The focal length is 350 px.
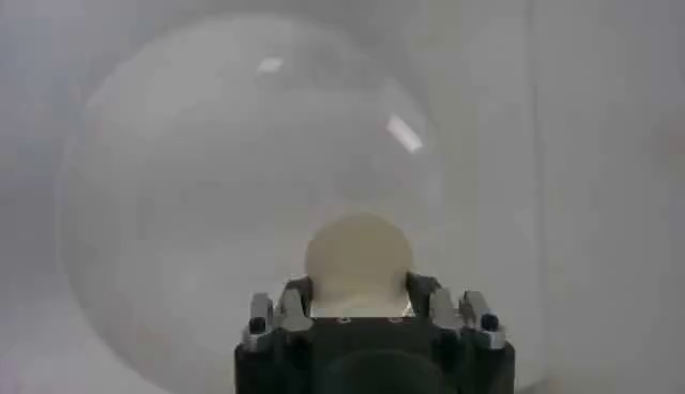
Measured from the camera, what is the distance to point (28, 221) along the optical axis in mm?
241

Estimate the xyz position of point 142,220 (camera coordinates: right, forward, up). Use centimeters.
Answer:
(-15.3, 26.3, -1.4)

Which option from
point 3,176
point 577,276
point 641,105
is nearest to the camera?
point 3,176

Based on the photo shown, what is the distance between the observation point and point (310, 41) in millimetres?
295

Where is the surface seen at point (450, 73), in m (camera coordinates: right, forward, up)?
(0.112, 0.369, 0.136)

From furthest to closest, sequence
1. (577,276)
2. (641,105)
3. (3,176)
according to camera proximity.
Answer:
1. (577,276)
2. (641,105)
3. (3,176)

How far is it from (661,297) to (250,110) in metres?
0.401

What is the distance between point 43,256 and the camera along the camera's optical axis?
24.4cm

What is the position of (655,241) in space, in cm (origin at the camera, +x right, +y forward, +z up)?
(28.2, 31.3, -3.6)

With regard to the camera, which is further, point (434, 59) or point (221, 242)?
point (434, 59)

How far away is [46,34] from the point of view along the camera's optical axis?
246mm

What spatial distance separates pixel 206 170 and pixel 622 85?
1.269 feet

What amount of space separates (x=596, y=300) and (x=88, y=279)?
0.470m

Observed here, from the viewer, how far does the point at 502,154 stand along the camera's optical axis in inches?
15.55

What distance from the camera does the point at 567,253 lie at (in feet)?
1.287

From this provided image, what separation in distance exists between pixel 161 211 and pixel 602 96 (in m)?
0.421

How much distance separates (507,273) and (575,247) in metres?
0.077

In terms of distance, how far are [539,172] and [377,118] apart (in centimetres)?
22.4

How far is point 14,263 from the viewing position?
23.8 cm

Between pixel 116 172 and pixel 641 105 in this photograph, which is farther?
pixel 641 105

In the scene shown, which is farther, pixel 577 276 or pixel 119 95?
pixel 577 276

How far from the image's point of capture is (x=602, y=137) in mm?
347

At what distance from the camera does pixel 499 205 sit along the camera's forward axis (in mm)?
393
